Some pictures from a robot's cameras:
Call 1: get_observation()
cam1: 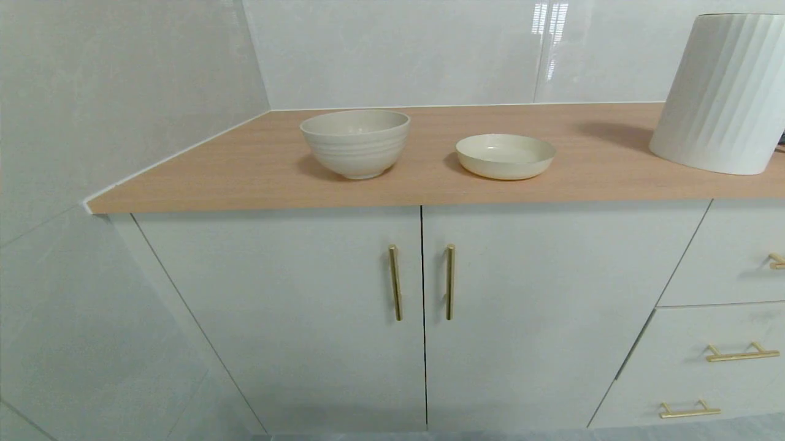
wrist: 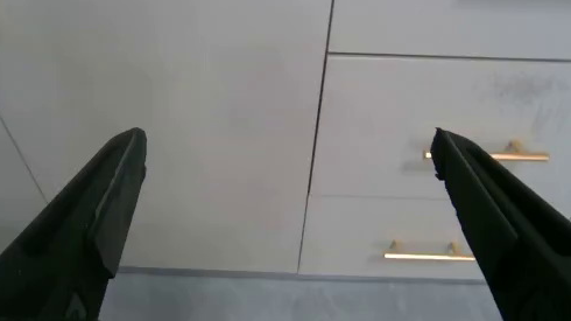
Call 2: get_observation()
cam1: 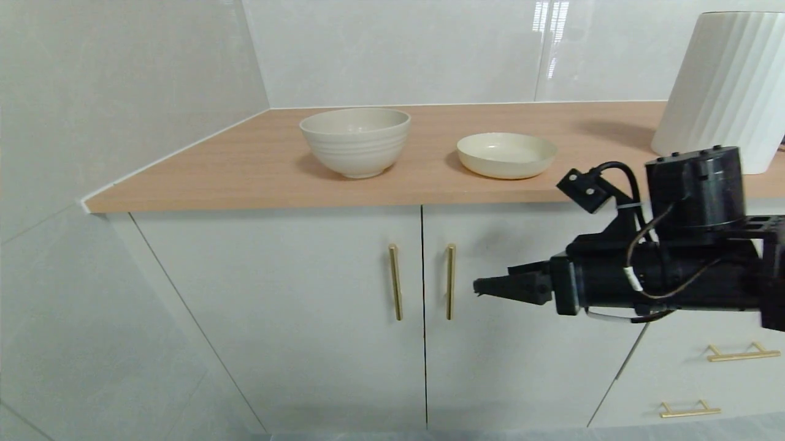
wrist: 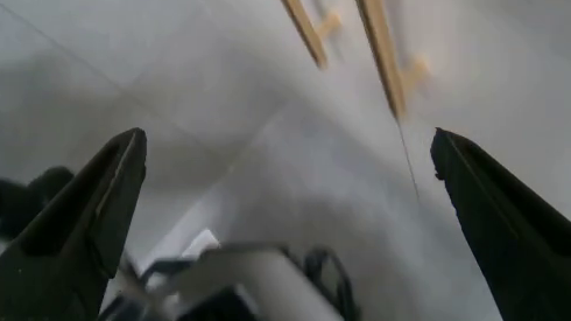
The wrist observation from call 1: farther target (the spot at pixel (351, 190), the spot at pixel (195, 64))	the spot at pixel (351, 190)
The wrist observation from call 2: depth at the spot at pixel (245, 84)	88.5 cm
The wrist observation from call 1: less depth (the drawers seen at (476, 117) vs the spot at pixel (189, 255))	the drawers seen at (476, 117)
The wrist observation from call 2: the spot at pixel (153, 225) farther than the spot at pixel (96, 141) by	24.7 cm
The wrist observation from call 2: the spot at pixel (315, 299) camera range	58.7 cm
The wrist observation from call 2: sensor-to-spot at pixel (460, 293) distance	68.1 cm
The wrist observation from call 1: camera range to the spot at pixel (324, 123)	53.0 cm
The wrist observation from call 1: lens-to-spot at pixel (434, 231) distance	72.0 cm
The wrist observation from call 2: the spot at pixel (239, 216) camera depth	95.4 cm
